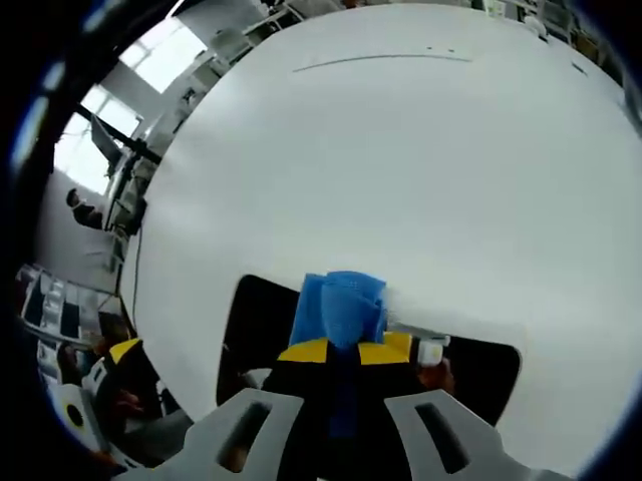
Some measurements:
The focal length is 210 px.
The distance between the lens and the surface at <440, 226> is 13.3cm.
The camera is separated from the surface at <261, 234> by 18.9cm.
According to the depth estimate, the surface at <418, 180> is 14.8cm from the camera.
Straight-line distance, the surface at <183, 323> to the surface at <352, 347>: 23.0cm.
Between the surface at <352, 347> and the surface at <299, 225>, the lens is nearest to the surface at <352, 347>.
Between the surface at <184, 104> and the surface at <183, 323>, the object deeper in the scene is the surface at <184, 104>.
